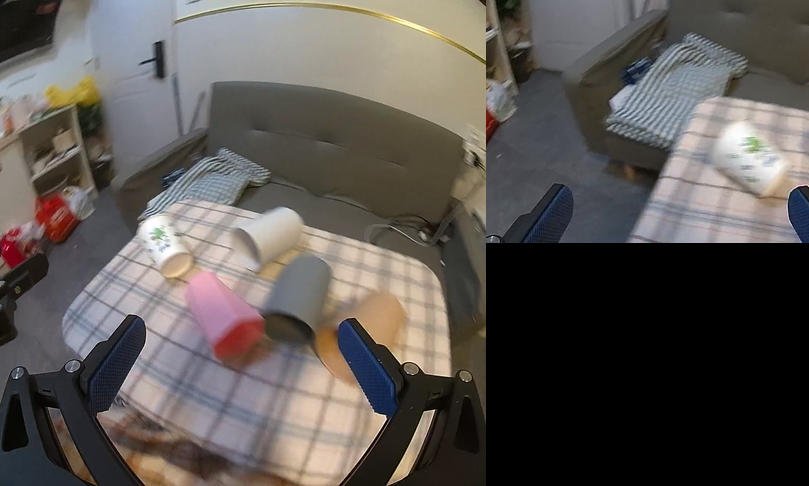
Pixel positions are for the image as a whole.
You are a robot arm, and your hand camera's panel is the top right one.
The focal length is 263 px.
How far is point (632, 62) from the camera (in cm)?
94.8
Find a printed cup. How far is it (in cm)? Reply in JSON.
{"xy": [749, 157], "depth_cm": 28.3}
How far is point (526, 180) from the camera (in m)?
0.938
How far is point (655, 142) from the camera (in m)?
0.705
